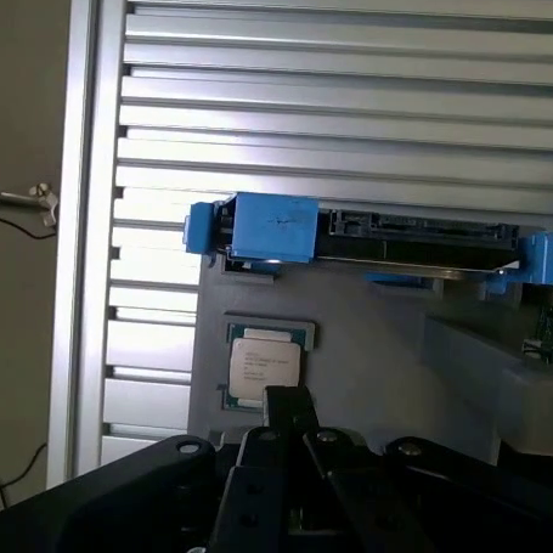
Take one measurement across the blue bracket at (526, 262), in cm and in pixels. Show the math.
Physical size ≈ 1.4 cm
Edge pixels: (521, 239), (530, 282)
Size in the image = √((530 - 521)² + (282 - 239)²) = 44 px
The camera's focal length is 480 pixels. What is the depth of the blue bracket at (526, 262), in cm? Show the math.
Depth = focal length · physical size / size in the image = 480 · 1.4 / 44 = 15.3 cm
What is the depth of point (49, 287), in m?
1.168
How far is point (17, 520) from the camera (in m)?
0.078
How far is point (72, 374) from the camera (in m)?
0.320
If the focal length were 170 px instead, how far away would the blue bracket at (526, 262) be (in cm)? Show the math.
Depth = focal length · physical size / size in the image = 170 · 1.4 / 44 = 5.4 cm
